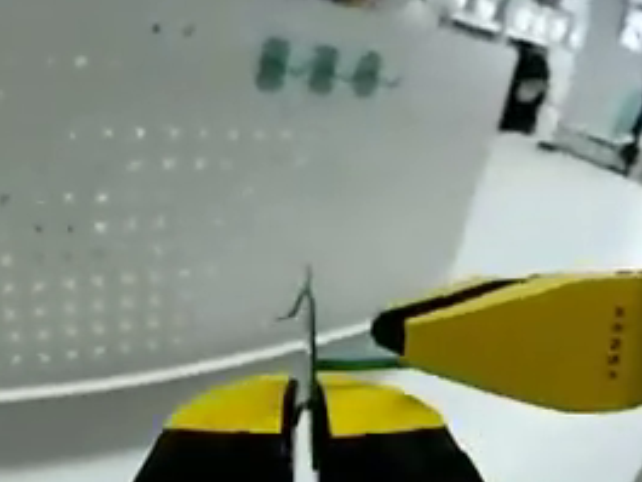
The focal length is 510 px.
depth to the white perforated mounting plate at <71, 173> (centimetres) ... 34.1
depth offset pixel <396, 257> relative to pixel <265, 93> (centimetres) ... 21.9
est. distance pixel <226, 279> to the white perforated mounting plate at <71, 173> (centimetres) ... 18.5
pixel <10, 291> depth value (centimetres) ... 35.7
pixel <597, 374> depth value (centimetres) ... 8.7
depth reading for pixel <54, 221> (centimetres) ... 35.1
